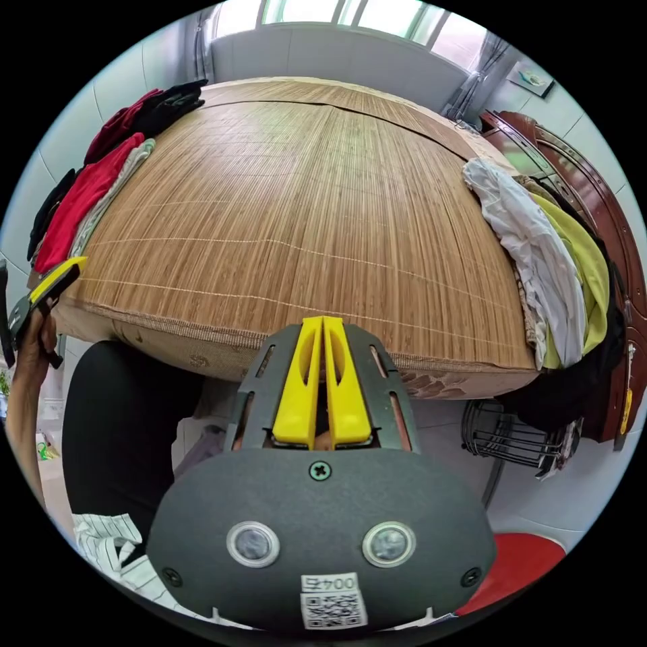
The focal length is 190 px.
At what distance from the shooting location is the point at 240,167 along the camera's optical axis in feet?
0.868

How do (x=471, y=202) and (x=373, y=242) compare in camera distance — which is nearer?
(x=373, y=242)

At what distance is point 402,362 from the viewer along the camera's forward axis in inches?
8.85

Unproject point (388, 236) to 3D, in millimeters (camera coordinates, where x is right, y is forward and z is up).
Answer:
(100, 267, 146)

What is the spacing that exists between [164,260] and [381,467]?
33.1 cm

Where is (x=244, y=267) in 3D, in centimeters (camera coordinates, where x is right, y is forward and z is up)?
(-10.3, 22.1, 7.7)

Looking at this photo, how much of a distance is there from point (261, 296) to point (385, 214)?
247mm

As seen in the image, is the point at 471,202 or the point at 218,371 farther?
the point at 471,202

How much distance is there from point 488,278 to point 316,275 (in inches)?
14.35

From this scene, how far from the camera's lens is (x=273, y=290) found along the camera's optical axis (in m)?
0.219

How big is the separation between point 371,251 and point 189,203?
0.318 metres

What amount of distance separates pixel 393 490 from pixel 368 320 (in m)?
0.201

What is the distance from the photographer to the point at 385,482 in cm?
4.2

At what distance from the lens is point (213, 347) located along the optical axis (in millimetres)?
206

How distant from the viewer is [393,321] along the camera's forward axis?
0.235m

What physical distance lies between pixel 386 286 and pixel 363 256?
0.175 ft

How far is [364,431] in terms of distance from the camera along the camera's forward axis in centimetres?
6.1

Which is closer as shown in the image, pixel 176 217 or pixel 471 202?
pixel 176 217

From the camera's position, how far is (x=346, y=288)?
0.234 meters

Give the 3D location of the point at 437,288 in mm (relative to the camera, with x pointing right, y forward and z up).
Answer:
(178, 263, 64)

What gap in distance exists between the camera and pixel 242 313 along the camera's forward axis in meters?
0.208
